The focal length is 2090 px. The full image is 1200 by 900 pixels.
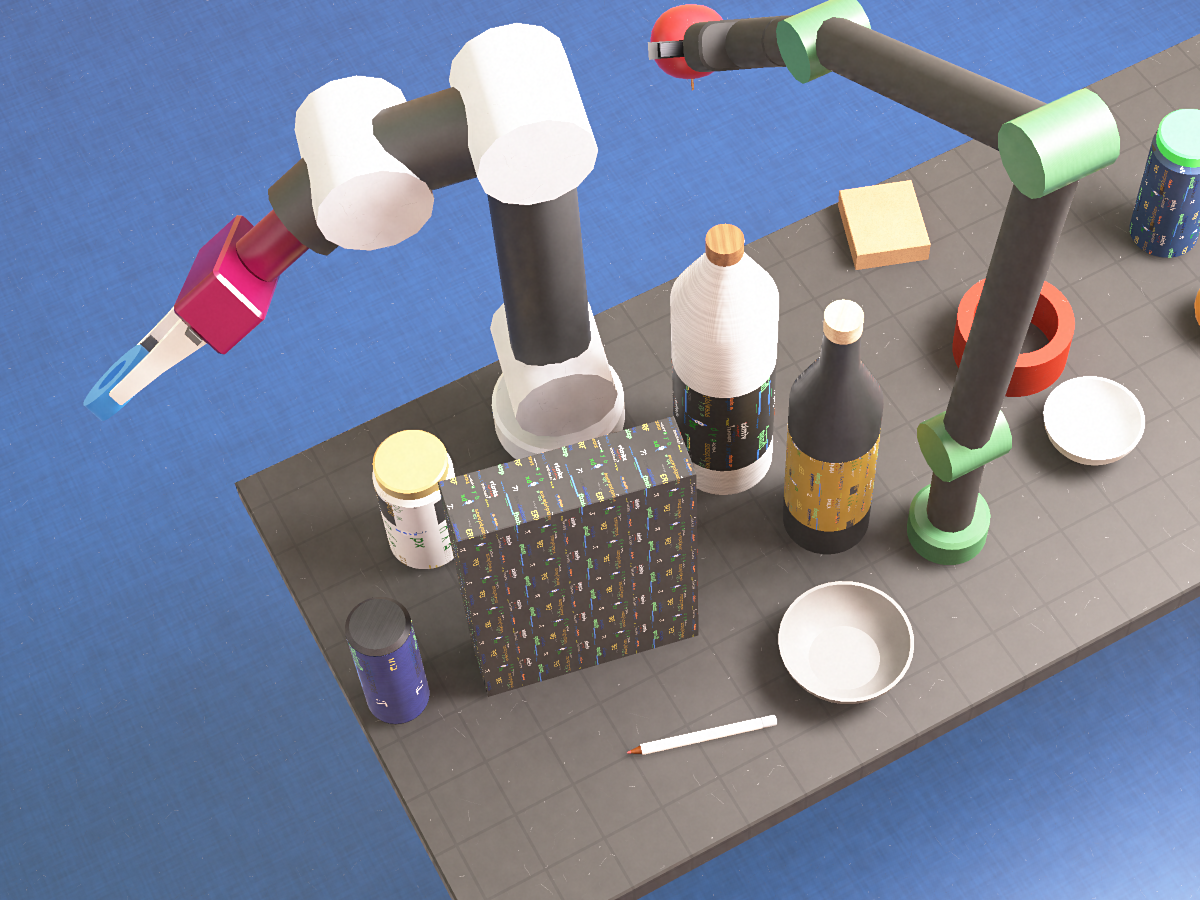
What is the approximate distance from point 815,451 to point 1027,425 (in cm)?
28.9

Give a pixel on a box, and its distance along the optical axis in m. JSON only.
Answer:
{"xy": [883, 225], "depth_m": 1.982}

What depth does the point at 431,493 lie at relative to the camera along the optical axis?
1.733 metres

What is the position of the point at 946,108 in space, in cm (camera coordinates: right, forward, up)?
(23.8, 143.3, 23.4)

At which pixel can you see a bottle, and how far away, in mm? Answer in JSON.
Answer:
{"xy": [725, 363], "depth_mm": 1686}

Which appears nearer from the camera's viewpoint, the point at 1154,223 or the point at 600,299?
the point at 1154,223

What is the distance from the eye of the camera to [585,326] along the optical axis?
1.765m

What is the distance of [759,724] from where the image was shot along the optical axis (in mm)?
1729

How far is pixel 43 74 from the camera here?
328.8 centimetres

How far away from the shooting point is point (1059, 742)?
2604mm

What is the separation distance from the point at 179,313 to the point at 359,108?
20.9 cm

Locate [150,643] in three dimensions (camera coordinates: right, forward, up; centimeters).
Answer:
(-58.9, 273.7, -25.4)

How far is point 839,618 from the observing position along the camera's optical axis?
1.779 meters

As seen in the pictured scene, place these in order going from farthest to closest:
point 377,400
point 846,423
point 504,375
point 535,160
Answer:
1. point 377,400
2. point 504,375
3. point 846,423
4. point 535,160

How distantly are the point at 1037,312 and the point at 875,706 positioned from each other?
424 millimetres

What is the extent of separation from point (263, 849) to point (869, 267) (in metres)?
1.115

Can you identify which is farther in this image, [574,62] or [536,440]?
[574,62]

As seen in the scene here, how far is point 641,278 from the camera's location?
302.0 centimetres

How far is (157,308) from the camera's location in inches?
119.32
